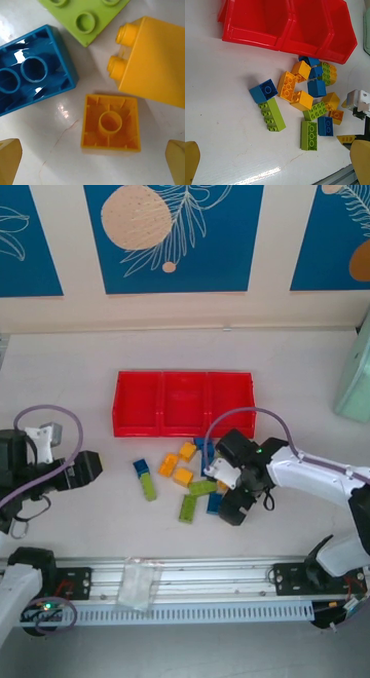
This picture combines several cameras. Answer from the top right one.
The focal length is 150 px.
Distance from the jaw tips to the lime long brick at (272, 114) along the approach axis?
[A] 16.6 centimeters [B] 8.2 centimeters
A
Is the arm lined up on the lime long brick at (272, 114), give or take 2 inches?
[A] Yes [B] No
B
